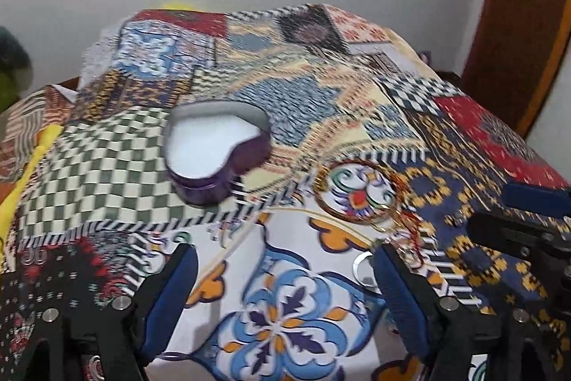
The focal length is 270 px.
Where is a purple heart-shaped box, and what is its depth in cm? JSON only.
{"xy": [201, 191], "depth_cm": 20.7}
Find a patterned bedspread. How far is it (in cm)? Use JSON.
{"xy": [286, 364], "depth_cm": 10.3}
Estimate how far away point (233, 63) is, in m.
0.490
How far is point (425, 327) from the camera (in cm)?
6.4
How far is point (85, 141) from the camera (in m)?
0.248
